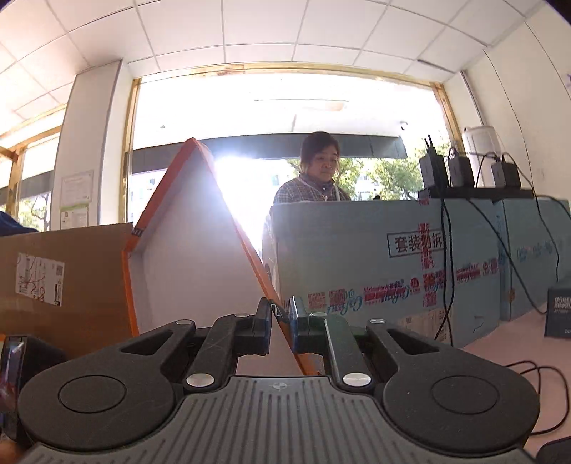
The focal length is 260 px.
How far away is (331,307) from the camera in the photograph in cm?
35.7

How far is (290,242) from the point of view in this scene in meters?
0.354

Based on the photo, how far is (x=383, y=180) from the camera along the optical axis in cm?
398.6

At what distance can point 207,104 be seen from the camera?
2791 millimetres

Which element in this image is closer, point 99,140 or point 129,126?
point 99,140

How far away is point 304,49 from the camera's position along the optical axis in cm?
194.4

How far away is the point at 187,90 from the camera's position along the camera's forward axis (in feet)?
8.032

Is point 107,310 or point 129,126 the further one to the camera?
point 129,126

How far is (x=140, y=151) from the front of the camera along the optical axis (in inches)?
134.26

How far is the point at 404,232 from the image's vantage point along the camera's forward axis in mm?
386

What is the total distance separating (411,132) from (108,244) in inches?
173.01

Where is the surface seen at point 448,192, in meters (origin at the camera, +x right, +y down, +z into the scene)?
(0.328, -0.088, 0.431)

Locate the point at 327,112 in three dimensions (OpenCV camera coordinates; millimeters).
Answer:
(673, -1723, 3324)

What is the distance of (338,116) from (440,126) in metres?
1.430

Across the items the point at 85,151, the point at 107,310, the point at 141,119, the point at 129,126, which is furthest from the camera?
the point at 141,119

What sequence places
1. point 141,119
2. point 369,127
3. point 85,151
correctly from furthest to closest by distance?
1. point 369,127
2. point 141,119
3. point 85,151

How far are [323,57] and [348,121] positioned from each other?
63.16 inches

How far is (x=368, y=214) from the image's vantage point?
37.8 centimetres

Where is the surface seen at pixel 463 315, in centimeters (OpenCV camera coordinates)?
(34.4, 14.2, 39.3)

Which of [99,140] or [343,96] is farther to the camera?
[343,96]

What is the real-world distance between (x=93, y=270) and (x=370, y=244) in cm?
43.7

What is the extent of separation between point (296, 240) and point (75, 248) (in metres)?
0.366

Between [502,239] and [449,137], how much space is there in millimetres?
2733
